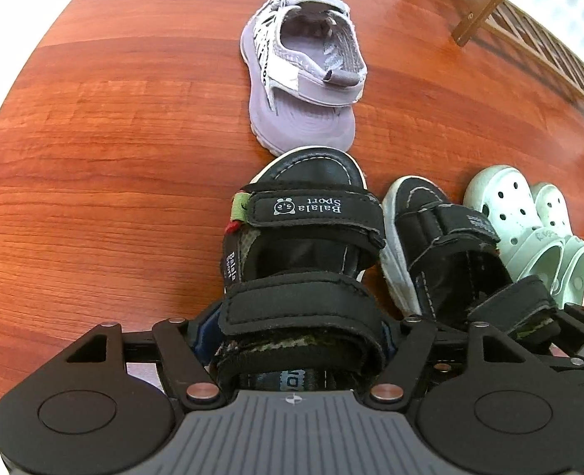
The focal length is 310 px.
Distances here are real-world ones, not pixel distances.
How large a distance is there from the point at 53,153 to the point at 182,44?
5.77 inches

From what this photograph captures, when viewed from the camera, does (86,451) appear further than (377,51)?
No

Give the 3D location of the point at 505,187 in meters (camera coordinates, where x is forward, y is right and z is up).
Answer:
(0.218, 0.180, 0.041)

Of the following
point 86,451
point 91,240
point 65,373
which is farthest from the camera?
point 91,240

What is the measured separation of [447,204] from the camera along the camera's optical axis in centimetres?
17.4

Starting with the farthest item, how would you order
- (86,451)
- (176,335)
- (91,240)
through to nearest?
(91,240)
(176,335)
(86,451)

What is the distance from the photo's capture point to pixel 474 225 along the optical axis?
0.169 m

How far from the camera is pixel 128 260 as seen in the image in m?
0.178

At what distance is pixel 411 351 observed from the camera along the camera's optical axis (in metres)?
0.078

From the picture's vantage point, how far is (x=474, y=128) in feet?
0.936

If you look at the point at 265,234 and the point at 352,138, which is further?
the point at 352,138

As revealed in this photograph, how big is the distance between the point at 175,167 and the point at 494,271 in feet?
0.737

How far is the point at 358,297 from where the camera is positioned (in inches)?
3.78

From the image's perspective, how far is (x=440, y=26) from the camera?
34.1cm

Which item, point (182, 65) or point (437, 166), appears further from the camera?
point (437, 166)

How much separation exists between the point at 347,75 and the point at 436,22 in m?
0.340

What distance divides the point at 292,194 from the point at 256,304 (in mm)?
59

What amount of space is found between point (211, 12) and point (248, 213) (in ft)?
0.833

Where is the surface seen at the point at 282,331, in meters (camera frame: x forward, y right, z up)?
(0.090, -0.003, -0.028)

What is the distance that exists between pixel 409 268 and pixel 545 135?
15.02 inches

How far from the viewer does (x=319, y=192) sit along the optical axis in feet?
0.450

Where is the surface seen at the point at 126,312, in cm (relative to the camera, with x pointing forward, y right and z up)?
(17.0, -10.1, -4.7)

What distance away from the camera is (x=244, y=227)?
5.52 inches
